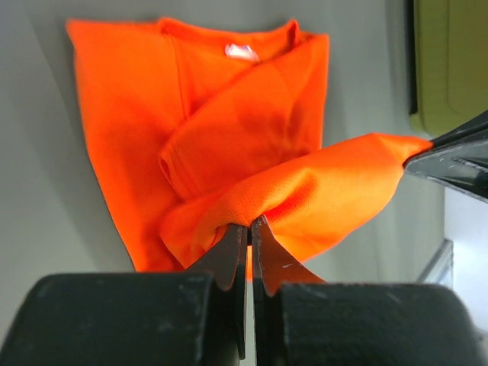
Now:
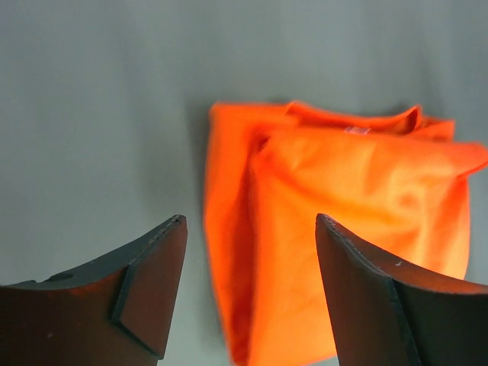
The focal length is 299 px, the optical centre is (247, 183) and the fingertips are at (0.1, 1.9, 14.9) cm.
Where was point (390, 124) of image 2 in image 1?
[272, 39]
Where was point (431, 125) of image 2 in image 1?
[311, 39]
